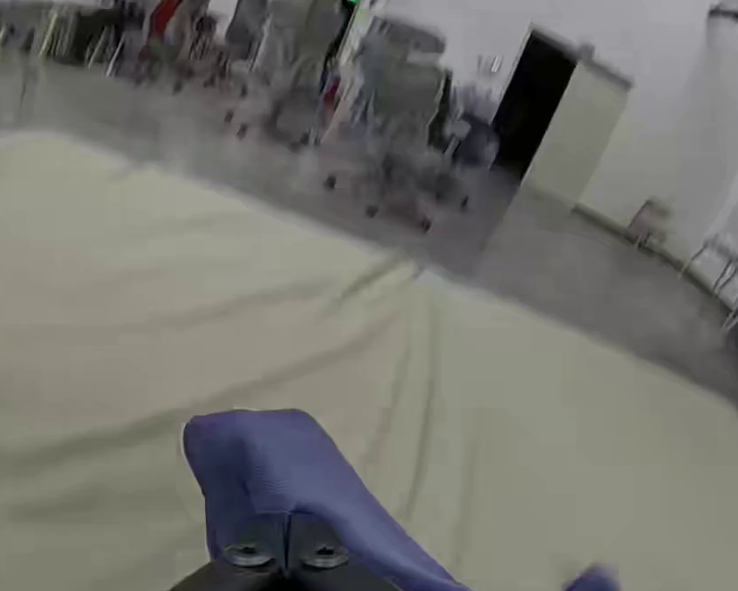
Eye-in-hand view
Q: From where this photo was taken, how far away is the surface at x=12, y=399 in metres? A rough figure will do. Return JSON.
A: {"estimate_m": 0.35}
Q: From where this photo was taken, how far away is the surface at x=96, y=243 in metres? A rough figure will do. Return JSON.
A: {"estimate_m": 0.57}
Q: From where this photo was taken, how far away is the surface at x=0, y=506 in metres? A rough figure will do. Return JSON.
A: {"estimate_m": 0.27}
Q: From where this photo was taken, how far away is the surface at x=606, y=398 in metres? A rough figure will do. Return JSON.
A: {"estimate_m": 0.79}
